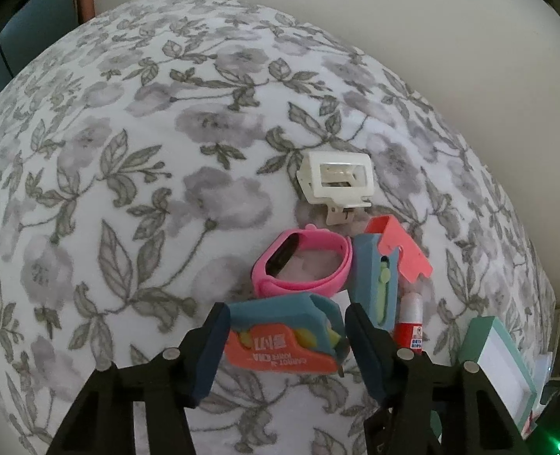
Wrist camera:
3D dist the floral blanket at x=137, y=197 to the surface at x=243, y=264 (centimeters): 9.4
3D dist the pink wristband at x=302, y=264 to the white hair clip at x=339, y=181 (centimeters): 6.3
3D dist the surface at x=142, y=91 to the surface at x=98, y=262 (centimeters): 17.5
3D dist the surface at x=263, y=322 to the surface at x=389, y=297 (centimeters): 9.3
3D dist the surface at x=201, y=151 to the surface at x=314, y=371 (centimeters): 16.9
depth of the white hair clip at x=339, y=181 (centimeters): 16.2
